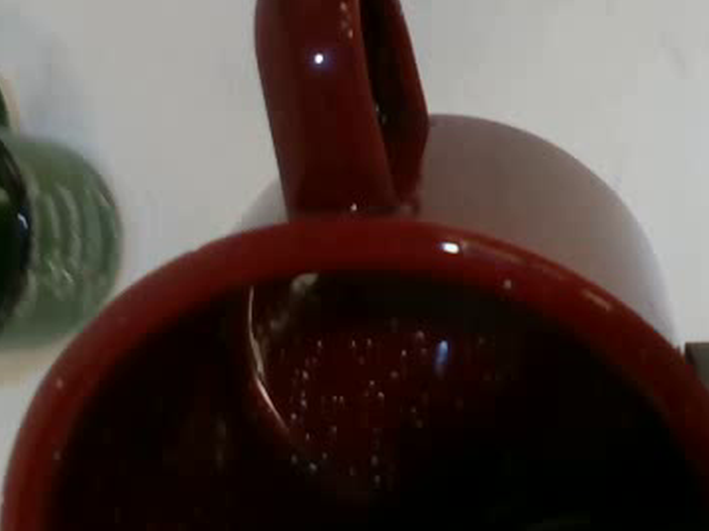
Q1. Is point (214, 14) more remote from the camera than point (30, 450)?
A1. Yes.

Q2. distance camera point (640, 218)
Roughly is fine. Reply in plain English.
A2. That's 16 inches.

Q3. Is point (434, 256) more distant from the camera than 10 inches?
A3. No.

Q4. How far does the camera sit from point (676, 401)? Roughly is fine. Reply in plain English.
A4. Point (676, 401) sits about 5 inches away.

Q5. how far between point (476, 36) and point (214, 14)
Roughly is fine. Reply in plain English.
A5. Straight line: 4 inches.

Q6. How far does point (476, 36) lie from the point of view of this shot? Roughly is fine. Reply in plain English.
A6. Close to 17 inches.

Q7. Range to point (34, 113)? Roughly is fine. Reply in plain English.
A7. It's 18 inches away.

